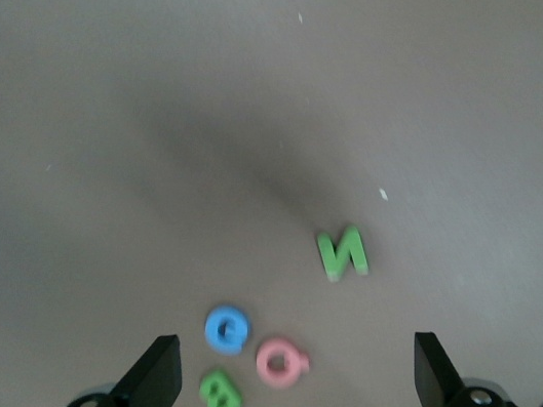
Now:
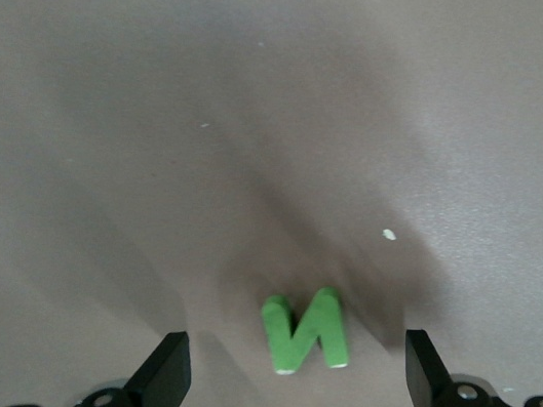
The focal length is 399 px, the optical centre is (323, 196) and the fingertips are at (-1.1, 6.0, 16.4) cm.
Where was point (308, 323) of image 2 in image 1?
[344, 247]
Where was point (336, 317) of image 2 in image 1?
[358, 242]
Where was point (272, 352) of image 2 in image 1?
[325, 265]
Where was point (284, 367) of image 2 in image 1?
[333, 276]
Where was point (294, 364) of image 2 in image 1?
[338, 274]
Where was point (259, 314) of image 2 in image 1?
[315, 243]
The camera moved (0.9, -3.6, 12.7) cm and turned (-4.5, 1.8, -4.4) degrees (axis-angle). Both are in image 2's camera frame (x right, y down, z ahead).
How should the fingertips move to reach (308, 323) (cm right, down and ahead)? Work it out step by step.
In image 1: (344, 247)
Lens distortion: small
Without the rotation = (344, 247) rotated by (4.5, -1.8, 4.4) degrees = (329, 216)
Parallax in y = 216 - 323 = -107 px
Pixels from centre = 216 - 196 = 20 px
Depth = (focal length · move down - pixels from centre · move ahead) / parallax = (399 · (-3.6) - 20 · 12.7) / (-107) = (-1436.4 - 254) / (-107) = -1690.4 / (-107) = 15.8 cm
Right of the camera = (x - centre x) · depth / focal length = (308 - 323) · 15.8 / 399 = -0.6 cm
Down from the camera = (y - centre y) · depth / focal length = (323 - 196) · 15.8 / 399 = 5.0 cm
Offset = (right, down, depth) - fingertips = (-0.6, 5.0, 15.8) - (-1.1, 6.0, 16.4) = (0.5, -1.0, -0.6) cm
Would closing now pinch that exact spot? yes
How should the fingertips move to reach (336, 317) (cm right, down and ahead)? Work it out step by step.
In image 1: (358, 242)
Lens distortion: small
Without the rotation = (358, 242) rotated by (4.5, -1.8, 4.4) degrees = (343, 212)
Parallax in y = 212 - 317 = -105 px
Pixels from centre = 212 - 196 = 16 px
Depth = (focal length · move down - pixels from centre · move ahead) / parallax = (399 · (-3.6) - 16 · 12.7) / (-105) = (-1436.4 - 203.2) / (-105) = -1639.6 / (-105) = 15.6 cm
Right of the camera = (x - centre x) · depth / focal length = (336 - 323) · 15.6 / 399 = 0.5 cm
Down from the camera = (y - centre y) · depth / focal length = (317 - 196) · 15.6 / 399 = 4.7 cm
Offset = (right, down, depth) - fingertips = (0.5, 4.7, 15.6) - (-1.1, 6.0, 16.4) = (1.6, -1.3, -0.8) cm
Would closing now pinch that exact spot? maybe
